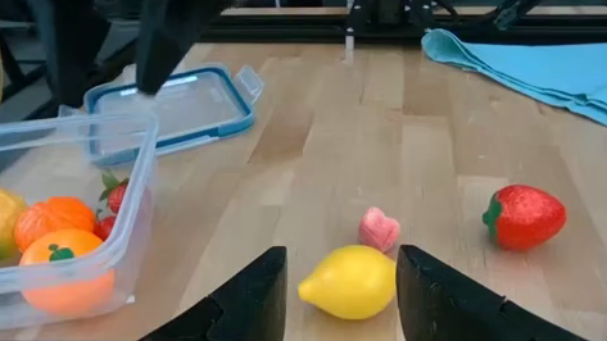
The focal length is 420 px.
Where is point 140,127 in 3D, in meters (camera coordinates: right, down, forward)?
(-0.125, -0.033, 0.322)

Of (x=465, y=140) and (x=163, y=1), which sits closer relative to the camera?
(x=163, y=1)

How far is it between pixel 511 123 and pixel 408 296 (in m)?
0.384

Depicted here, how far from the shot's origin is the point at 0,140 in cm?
32.8

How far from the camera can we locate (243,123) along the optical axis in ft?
1.422

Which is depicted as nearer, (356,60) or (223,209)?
(223,209)

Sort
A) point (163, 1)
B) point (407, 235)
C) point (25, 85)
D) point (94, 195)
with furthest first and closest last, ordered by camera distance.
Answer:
1. point (25, 85)
2. point (94, 195)
3. point (407, 235)
4. point (163, 1)

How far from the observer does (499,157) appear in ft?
1.229

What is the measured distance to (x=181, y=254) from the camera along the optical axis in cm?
30.2

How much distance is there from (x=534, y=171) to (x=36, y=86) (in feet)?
9.828

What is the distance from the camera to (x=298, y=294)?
0.805 feet

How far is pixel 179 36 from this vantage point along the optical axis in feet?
0.761

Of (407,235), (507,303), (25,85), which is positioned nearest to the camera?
(507,303)

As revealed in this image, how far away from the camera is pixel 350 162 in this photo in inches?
15.09

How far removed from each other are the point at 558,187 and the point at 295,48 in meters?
0.408

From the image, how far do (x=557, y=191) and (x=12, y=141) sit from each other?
0.435 meters

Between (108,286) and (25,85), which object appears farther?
(25,85)

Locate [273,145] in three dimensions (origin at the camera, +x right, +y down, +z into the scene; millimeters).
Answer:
(-29, -24, 413)

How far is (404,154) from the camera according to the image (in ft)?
1.272

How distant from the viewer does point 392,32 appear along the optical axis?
1.939 feet

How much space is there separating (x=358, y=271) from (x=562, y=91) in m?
0.359

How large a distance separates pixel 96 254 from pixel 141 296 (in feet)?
0.219

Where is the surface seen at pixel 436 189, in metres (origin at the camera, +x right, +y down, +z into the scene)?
(0.111, 0.016, 0.345)
